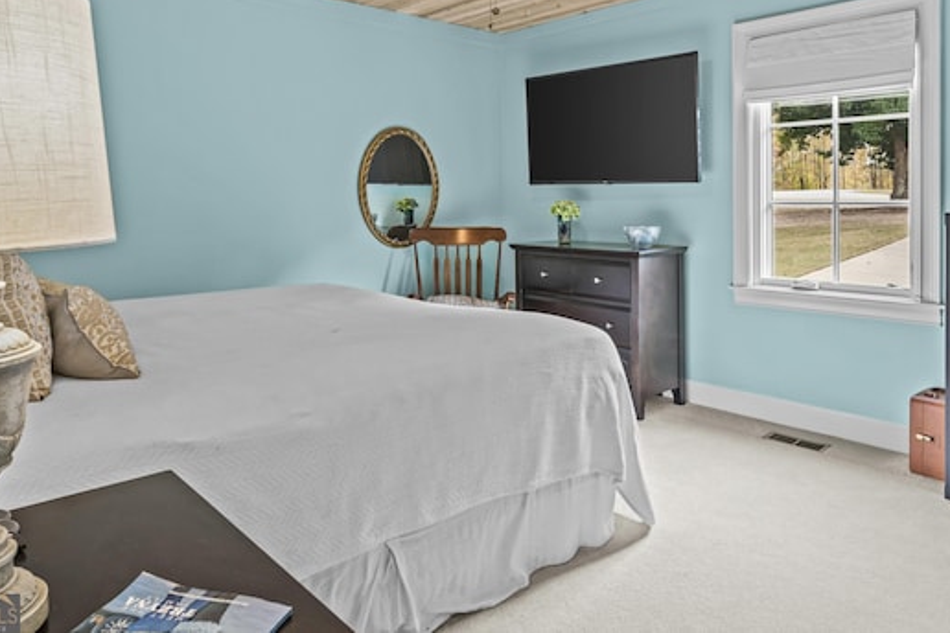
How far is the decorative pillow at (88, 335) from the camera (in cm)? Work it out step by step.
Opposite edges: (38, 278), (139, 375)
Real size ≈ 37.6 cm
Apparent size = √((139 − 38)² + (375 − 278)²) = 140 px
Focal length ≈ 720 px
Distance = focal length × real size ÷ apparent size = 720 × 37.6 ÷ 140 = 193.4 cm
